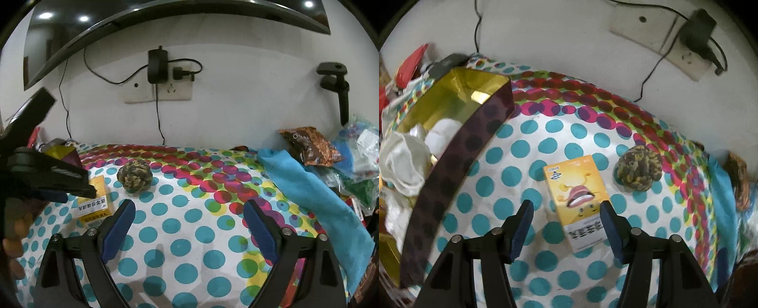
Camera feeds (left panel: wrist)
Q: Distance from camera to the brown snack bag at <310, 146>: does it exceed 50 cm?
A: Nope.
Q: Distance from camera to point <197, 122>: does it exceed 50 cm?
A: Nope.
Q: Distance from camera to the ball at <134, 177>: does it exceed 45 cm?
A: Nope.
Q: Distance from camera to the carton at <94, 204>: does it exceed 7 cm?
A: Yep.
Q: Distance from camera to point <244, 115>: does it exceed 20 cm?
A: Yep.
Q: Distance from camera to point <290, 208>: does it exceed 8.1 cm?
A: Yep.
